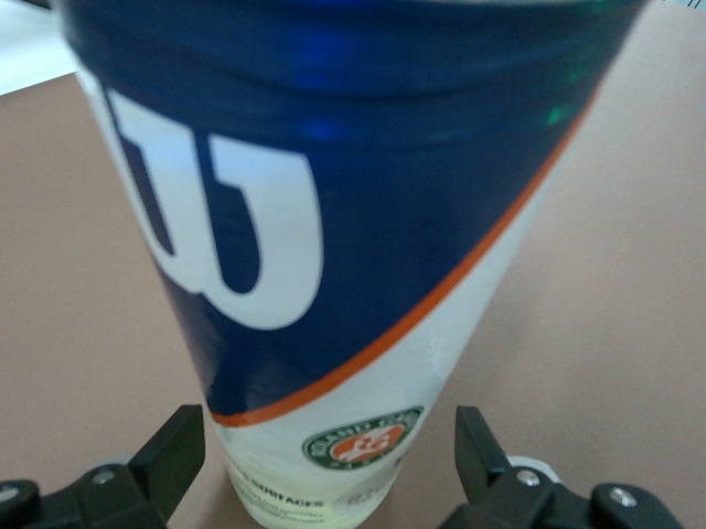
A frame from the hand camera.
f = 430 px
Is the spot at pixel x=268, y=431 less than 26 centimetres from the camera?
Options: No | Yes
Answer: Yes
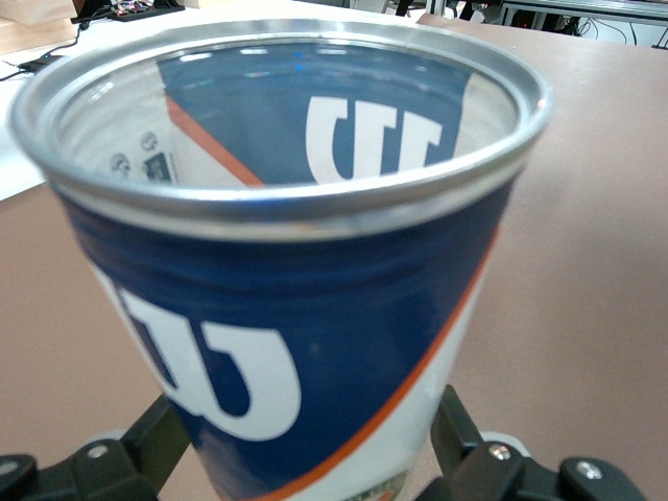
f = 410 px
Is the spot at pixel x=484, y=255 less than 5 centimetres from the camera?
Options: Yes | No
Answer: No
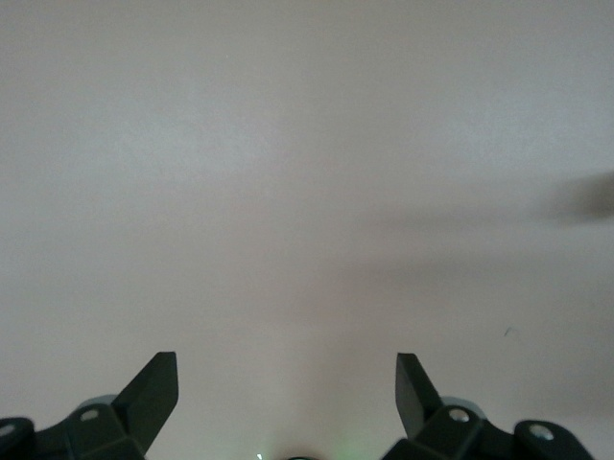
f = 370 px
Is the spot at pixel x=137, y=60 less than 100 centimetres from the camera?
Options: Yes | No
Answer: Yes
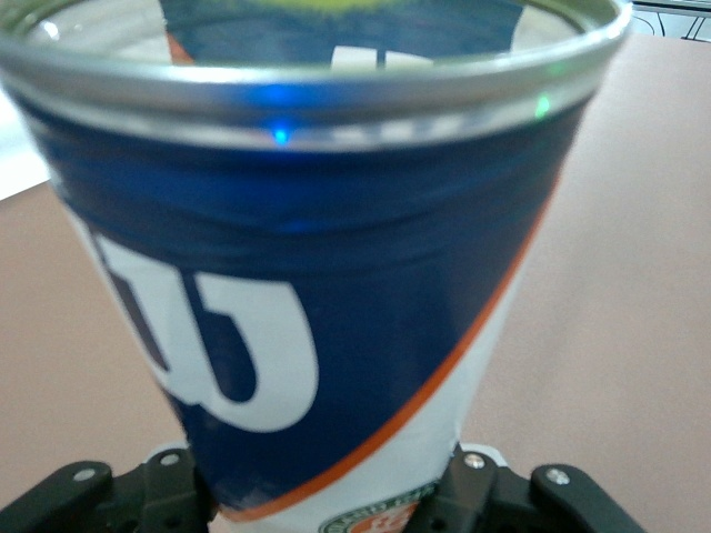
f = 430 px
Is the spot at pixel x=348, y=49 less than 20 centimetres from the camera?
Options: No | Yes
Answer: Yes
